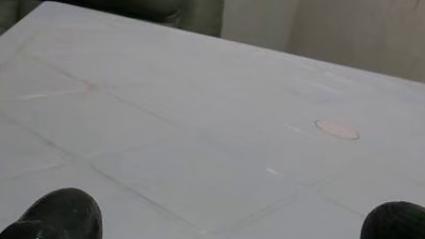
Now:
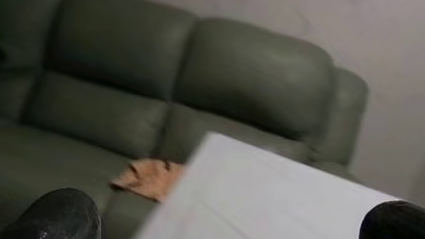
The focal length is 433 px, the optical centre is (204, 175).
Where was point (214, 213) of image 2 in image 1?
[40, 62]
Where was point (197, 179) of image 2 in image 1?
[24, 39]
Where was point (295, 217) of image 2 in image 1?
[137, 62]
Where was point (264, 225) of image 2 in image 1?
[98, 69]
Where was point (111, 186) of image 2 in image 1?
out of view
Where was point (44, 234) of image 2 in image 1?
on the gripper
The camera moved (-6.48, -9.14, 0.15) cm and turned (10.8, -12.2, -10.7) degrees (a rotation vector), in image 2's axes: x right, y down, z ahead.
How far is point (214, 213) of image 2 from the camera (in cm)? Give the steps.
Same point in image 1: (40, 62)
Lens distortion: small
Without the rotation = (40, 62) rotated by (-10.8, 12.2, 10.7) degrees = (157, 132)
Disparity in y = 132 - 213 = -81 px
Pixels from centre = 132 - 175 = -43 px
Depth = (focal length * move down - pixels from centre * move ahead) / disparity = (433 * (-9.14) - (-43) * 0.15) / (-81) = (-3957.62 - (-6.45)) / (-81) = -3951.17 / (-81) = 48.8 cm
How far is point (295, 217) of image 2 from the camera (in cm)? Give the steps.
Same point in image 1: (137, 62)
Lens distortion: small
Without the rotation = (137, 62) rotated by (-10.8, 12.2, 10.7) degrees = (244, 145)
Disparity in y = 145 - 217 = -72 px
Pixels from centre = 145 - 175 = -30 px
Depth = (focal length * move down - pixels from centre * move ahead) / disparity = (433 * (-9.14) - (-30) * 0.15) / (-72) = (-3957.62 - (-4.5)) / (-72) = -3953.12 / (-72) = 54.9 cm
